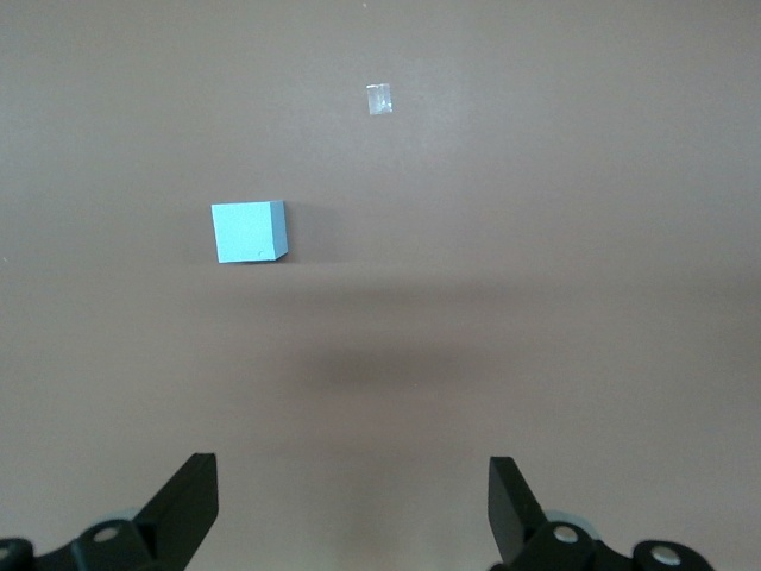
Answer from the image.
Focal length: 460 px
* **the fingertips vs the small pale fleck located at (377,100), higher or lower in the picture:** Lower.
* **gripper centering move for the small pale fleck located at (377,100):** Right: 0.003 m, up: 0.235 m.
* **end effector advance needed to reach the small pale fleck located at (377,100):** 0.347 m.
